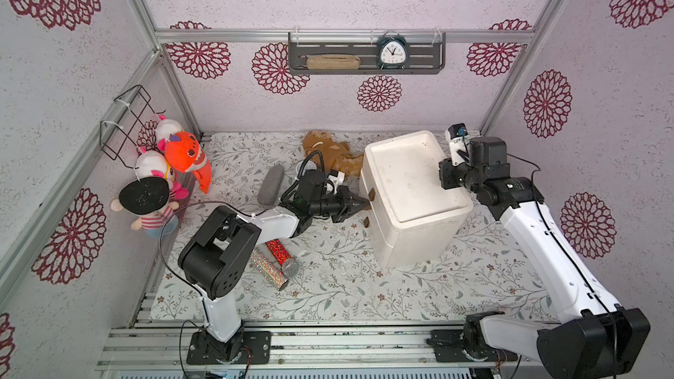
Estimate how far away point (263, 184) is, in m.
1.060
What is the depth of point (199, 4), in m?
0.888
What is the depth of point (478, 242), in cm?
93.7
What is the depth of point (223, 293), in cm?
50.0
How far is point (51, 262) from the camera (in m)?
0.614
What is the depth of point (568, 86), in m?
0.856
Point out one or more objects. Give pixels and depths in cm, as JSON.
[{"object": "orange fish plush", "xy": [184, 150], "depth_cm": 90.5}, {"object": "black haired doll plush", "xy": [149, 197], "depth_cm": 78.3}, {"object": "tan pouch on shelf", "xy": [313, 62], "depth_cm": 90.4}, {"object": "pink white plush doll", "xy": [156, 163], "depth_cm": 87.0}, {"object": "grey pencil case", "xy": [271, 184], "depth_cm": 105.4}, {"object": "green alarm clock on shelf", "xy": [392, 50], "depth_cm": 91.8}]
